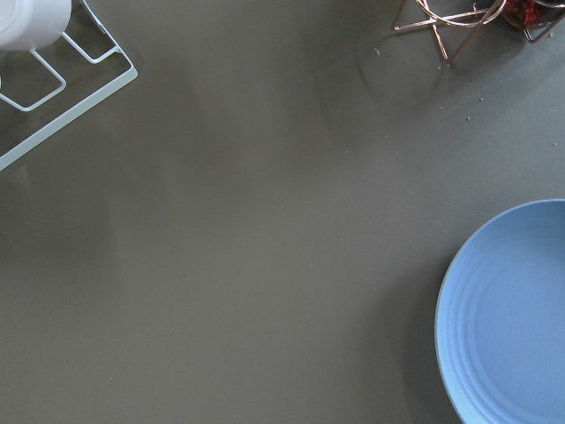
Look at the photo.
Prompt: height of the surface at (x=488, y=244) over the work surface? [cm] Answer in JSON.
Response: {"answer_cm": 1.7}

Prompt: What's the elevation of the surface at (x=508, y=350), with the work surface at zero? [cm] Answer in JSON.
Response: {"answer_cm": 0.0}

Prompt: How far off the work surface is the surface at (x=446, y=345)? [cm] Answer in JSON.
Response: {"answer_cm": 1.7}

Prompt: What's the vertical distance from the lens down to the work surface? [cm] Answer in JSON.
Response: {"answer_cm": 35.5}

